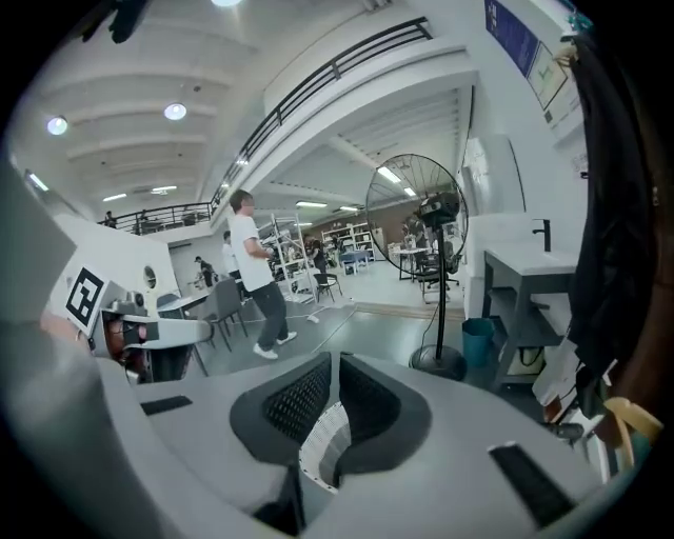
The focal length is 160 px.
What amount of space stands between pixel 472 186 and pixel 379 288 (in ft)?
8.763

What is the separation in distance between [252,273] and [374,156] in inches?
126.02

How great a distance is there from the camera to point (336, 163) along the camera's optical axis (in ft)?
9.563

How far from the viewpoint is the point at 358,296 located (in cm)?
333.8

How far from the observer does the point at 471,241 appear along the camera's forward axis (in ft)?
3.462

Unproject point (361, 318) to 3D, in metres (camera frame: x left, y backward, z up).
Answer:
(-0.311, -1.882, -0.517)

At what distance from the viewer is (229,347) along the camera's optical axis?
159.3cm

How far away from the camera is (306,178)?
3.404 metres

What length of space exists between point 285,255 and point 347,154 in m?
2.195

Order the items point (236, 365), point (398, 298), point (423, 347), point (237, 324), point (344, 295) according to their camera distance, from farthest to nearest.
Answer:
point (344, 295) > point (398, 298) > point (237, 324) > point (236, 365) > point (423, 347)

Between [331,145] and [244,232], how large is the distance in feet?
6.269

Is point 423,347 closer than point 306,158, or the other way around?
point 423,347

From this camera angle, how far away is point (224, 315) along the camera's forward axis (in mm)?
1527

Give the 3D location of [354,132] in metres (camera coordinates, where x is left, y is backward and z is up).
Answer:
(-0.281, -1.949, 2.208)

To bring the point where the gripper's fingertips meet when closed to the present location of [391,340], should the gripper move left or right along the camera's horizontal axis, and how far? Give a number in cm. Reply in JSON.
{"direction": "right", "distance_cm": 51.2}

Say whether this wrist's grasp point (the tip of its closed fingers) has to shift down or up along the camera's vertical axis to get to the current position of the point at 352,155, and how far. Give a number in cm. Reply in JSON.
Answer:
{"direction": "up", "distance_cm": 215.8}

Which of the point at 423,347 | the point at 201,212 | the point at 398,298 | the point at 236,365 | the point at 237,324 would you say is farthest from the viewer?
the point at 201,212

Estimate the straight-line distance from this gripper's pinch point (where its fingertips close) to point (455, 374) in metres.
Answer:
1.191

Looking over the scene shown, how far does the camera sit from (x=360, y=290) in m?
3.703

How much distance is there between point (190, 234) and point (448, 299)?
7.715 metres

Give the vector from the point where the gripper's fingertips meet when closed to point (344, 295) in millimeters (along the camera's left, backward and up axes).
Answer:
(-205, -3437, -385)

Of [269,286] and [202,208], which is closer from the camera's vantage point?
[269,286]

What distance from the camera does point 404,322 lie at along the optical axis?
5.208 ft

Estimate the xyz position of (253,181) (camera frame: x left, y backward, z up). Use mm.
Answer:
(1603, -2625, 1830)

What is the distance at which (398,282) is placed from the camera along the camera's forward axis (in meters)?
3.715

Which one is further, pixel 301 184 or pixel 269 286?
pixel 301 184

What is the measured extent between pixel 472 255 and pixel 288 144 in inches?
103.14
